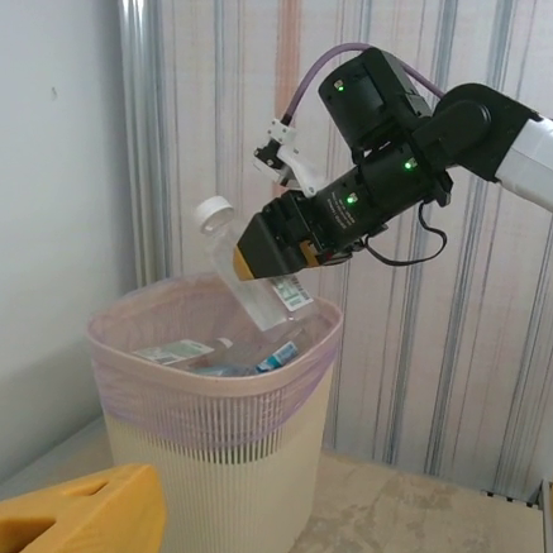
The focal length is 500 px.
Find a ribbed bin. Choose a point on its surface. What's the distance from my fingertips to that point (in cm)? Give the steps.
Where the fingertips would meet: at (353, 480), depth ≈ 9.4 cm
Ribbed bin: at (232, 443), depth ≈ 46.6 cm
Ahead = object depth - fingertip depth = 46.6 - 9.4 = 37.2 cm
Right of the fingertips ≈ -11.2 cm
Down from the fingertips ≈ 10.1 cm
Total distance = √(ahead² + right² + down²) = √(37.2² + (-11.2)² + 10.1²) = 40.1 cm
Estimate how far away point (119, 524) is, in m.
0.078
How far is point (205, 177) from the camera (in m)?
0.818
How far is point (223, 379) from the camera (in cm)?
43.3
